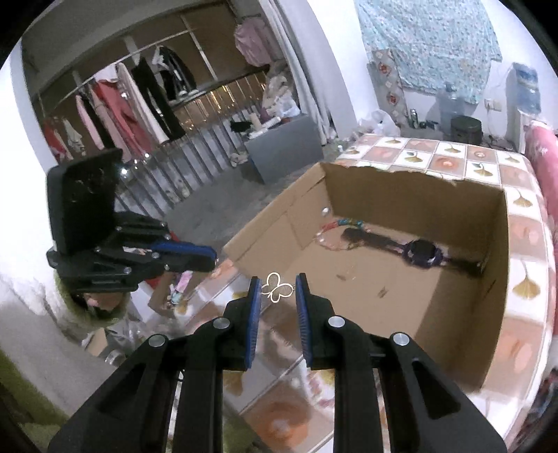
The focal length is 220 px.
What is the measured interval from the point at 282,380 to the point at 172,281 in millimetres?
1159

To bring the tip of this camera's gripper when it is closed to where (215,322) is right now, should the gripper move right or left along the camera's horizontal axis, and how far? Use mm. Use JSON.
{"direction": "left", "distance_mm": 26}

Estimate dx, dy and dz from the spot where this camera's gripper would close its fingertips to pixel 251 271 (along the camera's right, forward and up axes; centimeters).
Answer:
(-3.9, 19.3, -2.7)

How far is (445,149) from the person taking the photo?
416 millimetres

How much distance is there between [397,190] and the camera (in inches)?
10.41

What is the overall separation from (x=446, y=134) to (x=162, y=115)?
8.401 feet

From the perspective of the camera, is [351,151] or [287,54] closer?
[351,151]

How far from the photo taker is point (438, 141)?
0.456 metres

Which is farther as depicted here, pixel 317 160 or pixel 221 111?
pixel 221 111

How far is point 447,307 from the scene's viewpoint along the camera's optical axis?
7.30 inches

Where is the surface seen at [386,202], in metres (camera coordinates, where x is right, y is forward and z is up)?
(0.166, 0.292, 0.041)

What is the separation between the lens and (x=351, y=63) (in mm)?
1363

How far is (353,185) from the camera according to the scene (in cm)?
32.0

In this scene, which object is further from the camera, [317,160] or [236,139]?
[236,139]

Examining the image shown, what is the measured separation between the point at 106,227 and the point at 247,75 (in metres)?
2.898

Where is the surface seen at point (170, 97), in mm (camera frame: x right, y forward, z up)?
(-1014, 1568, 1262)

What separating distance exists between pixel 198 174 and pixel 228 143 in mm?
539

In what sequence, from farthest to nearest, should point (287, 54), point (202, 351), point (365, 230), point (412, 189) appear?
point (287, 54), point (365, 230), point (412, 189), point (202, 351)

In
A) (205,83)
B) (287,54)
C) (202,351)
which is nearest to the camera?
(202,351)

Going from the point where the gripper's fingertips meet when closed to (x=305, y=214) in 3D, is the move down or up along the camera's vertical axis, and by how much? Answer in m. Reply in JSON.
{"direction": "up", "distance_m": 0.062}

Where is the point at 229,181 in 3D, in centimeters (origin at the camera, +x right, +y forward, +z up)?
(-49.8, 218.9, 51.8)

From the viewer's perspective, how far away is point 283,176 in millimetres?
1720

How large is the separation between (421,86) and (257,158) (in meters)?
1.679

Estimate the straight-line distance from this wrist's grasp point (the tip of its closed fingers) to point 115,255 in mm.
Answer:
128

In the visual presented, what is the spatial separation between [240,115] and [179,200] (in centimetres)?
131.9

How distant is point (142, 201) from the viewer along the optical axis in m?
2.122

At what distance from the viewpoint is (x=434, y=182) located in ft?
0.697
